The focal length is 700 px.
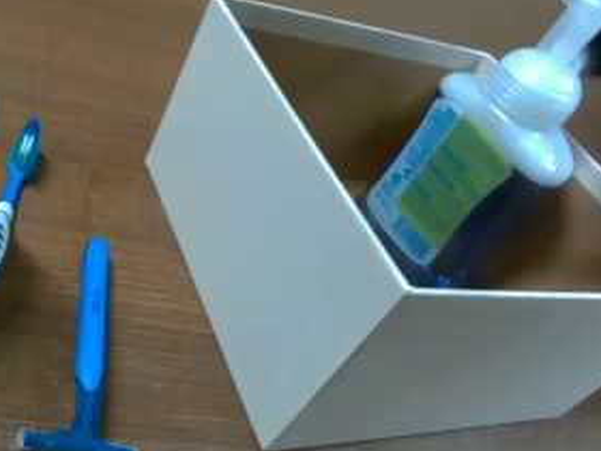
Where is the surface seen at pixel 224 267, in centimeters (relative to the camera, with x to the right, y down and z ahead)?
(-3.5, 1.9, 31.1)

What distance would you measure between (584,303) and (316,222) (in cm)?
9.9

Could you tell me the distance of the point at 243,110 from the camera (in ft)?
0.99

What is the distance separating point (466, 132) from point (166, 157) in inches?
5.91

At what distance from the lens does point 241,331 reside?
0.30m

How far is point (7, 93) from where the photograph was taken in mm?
373

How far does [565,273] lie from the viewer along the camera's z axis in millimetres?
382

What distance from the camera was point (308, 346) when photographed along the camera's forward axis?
259 millimetres

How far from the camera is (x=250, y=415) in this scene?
0.29 metres

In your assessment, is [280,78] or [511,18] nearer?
[280,78]

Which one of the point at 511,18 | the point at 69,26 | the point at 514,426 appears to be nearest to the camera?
the point at 514,426

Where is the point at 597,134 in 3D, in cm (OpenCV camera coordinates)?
(28.6, -8.8, 76.2)

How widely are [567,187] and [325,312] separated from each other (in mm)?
191

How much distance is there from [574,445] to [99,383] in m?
0.25

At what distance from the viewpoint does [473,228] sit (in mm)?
377

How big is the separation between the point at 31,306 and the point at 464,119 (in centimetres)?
22.7

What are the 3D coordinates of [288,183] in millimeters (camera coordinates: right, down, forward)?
(-6, -16, 272)

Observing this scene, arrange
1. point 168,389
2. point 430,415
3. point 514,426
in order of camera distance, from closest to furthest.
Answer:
point 168,389 → point 430,415 → point 514,426

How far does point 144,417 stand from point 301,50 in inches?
7.62

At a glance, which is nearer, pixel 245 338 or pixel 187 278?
pixel 245 338

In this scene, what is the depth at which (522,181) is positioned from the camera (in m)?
0.36

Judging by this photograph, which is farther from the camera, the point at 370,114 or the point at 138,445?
the point at 370,114

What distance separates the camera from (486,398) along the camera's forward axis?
324 millimetres
